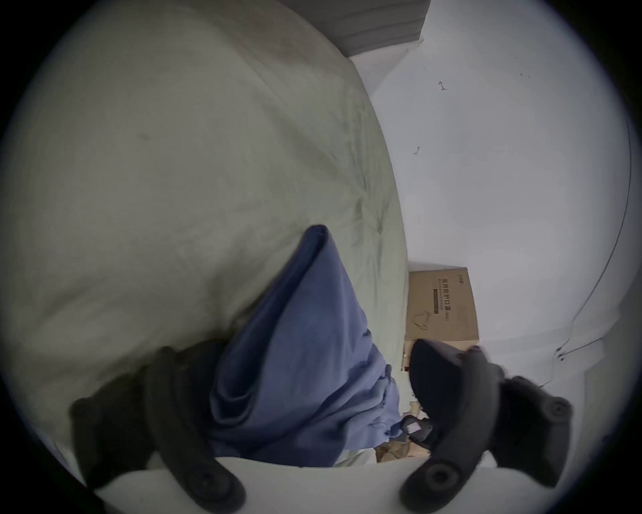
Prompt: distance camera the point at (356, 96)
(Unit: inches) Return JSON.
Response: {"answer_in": 15.0}

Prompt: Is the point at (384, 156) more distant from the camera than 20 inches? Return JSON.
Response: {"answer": true}

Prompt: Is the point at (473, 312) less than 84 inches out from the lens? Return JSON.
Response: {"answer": true}

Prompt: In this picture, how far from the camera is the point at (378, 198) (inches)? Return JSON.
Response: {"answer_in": 15.5}

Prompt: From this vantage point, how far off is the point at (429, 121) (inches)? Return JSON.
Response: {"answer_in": 27.4}

